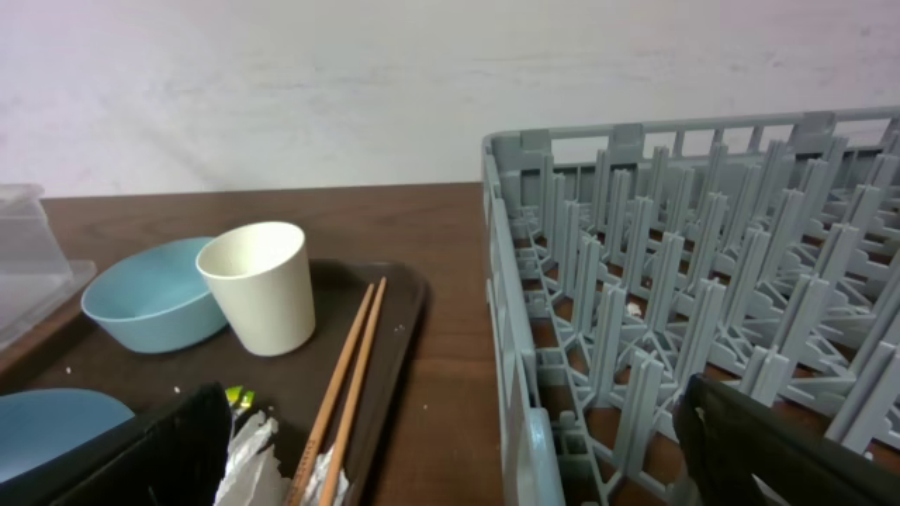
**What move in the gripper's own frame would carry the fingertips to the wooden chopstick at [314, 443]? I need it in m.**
left 0.080 m, down 0.148 m, forward 0.128 m

